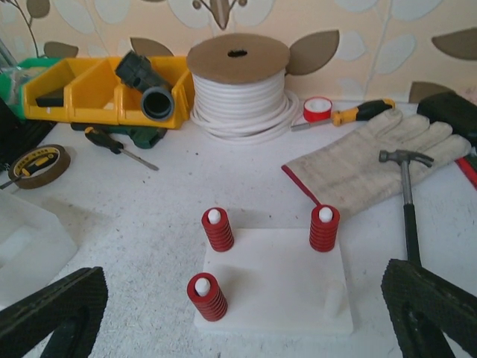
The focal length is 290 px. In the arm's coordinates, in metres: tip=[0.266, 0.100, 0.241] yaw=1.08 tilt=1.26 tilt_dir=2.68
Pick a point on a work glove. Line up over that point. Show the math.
Work glove: at (373, 160)
Going straight down, the gripper lands: below the image
Error right in the image ≈ 0.168 m
Error up in the image ≈ 0.265 m
Image right, in the arm's axes = (cos(yaw), sin(yaw)) = (cos(1.08), sin(1.08)) = (0.471, 0.882)
Image up, in the arm's axes = (-sin(yaw), cos(yaw)) = (-0.882, 0.471)
Move = error right × image right + error up × image up = 0.168 × (0.471, 0.882) + 0.265 × (-0.882, 0.471) = (-0.155, 0.273) m
Target = tip + move = (0.266, 0.100) + (-0.155, 0.273) = (0.111, 0.373) m
Length of the move = √((-0.155)² + 0.273²) = 0.314 m
Lined up before the move (within 0.02 m)? 0.314 ≥ 0.02, so no
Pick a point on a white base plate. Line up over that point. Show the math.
White base plate: at (276, 276)
Going straight down, the gripper lands: below the image
Error right in the image ≈ 0.016 m
Error up in the image ≈ 0.106 m
Image right, in the arm's axes = (cos(yaw), sin(yaw)) = (cos(1.08), sin(1.08)) = (0.471, 0.882)
Image up, in the arm's axes = (-sin(yaw), cos(yaw)) = (-0.882, 0.471)
Move = error right × image right + error up × image up = 0.016 × (0.471, 0.882) + 0.106 × (-0.882, 0.471) = (-0.086, 0.064) m
Target = tip + move = (0.266, 0.100) + (-0.086, 0.064) = (0.180, 0.164) m
Length of the move = √((-0.086)² + 0.064²) = 0.107 m
Lined up before the move (within 0.02 m)? 0.107 ≥ 0.02, so no
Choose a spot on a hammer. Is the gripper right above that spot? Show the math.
Hammer: at (406, 201)
Going straight down, the gripper lands: below the image
Error right in the image ≈ 0.184 m
Error up in the image ≈ 0.187 m
Image right, in the arm's axes = (cos(yaw), sin(yaw)) = (cos(1.08), sin(1.08)) = (0.471, 0.882)
Image up, in the arm's axes = (-sin(yaw), cos(yaw)) = (-0.882, 0.471)
Move = error right × image right + error up × image up = 0.184 × (0.471, 0.882) + 0.187 × (-0.882, 0.471) = (-0.078, 0.250) m
Target = tip + move = (0.266, 0.100) + (-0.078, 0.250) = (0.188, 0.350) m
Length of the move = √((-0.078)² + 0.250²) = 0.262 m
Lined up (within 0.02 m)? 0.262 ≥ 0.02, so no
